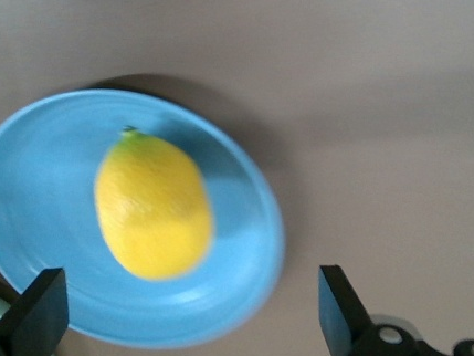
How far sideways, vertically and forward or back is the blue plate at pixel (39, 161) from the tool tip, in inches? No need to be exact.
left by 4 inches, then up by 1 inch, then forward by 5 inches
Fingertips: closer than 1 inch to the lemon at pixel (155, 213)? True or false?
false
